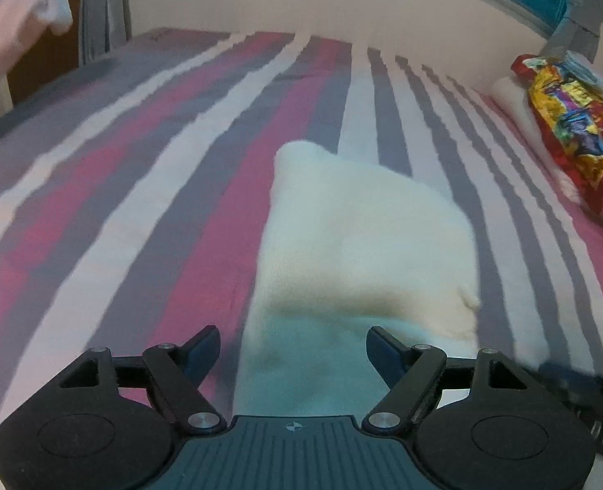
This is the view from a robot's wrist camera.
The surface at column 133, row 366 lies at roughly 8.1 cm from the camera.
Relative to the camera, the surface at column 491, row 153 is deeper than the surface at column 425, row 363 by 41.7 cm.
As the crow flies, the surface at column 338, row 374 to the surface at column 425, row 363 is 10.5 cm.
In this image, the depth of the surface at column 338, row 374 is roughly 17.9 cm.
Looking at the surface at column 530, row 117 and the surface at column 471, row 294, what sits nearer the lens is the surface at column 471, row 294.
